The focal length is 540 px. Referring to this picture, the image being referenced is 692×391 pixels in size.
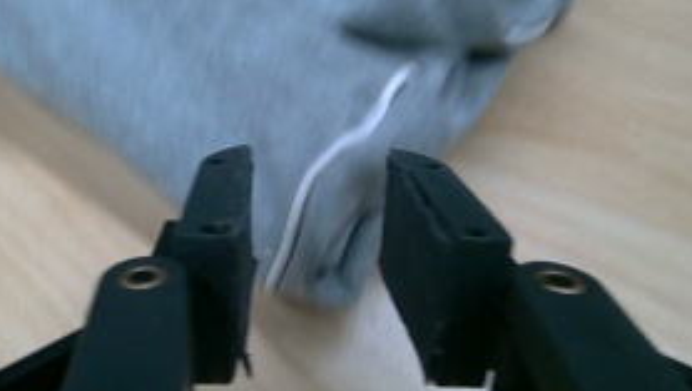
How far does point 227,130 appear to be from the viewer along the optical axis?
0.13 meters

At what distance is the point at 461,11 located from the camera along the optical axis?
5.56 inches

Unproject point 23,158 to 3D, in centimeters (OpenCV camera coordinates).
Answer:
(-10.5, -1.2, 16.3)

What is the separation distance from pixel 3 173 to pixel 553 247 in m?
0.17

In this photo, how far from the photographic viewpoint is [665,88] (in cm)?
20.6

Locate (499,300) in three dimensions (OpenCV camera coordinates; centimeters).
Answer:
(2.0, 1.4, 7.8)

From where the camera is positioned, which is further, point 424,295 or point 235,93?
point 235,93

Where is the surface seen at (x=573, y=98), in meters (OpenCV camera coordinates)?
(0.078, -0.034, 0.199)

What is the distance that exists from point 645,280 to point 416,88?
0.293 feet

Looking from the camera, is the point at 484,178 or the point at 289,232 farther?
the point at 484,178

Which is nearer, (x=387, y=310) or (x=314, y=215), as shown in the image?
(x=314, y=215)

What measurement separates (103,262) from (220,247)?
9.2 centimetres

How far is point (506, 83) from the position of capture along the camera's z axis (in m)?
0.20

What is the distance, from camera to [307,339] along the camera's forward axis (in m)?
0.14

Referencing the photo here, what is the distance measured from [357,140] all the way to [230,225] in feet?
0.14

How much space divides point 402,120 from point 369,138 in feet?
0.04

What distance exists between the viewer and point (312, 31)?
0.452 ft

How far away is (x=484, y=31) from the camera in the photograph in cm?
14.3

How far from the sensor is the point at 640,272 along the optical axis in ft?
0.54

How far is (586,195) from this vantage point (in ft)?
0.58

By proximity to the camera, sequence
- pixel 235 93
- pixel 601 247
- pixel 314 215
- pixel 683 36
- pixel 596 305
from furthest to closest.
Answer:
1. pixel 683 36
2. pixel 601 247
3. pixel 235 93
4. pixel 314 215
5. pixel 596 305

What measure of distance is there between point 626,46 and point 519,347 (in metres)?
0.18

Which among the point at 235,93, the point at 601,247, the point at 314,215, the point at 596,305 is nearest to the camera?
the point at 596,305
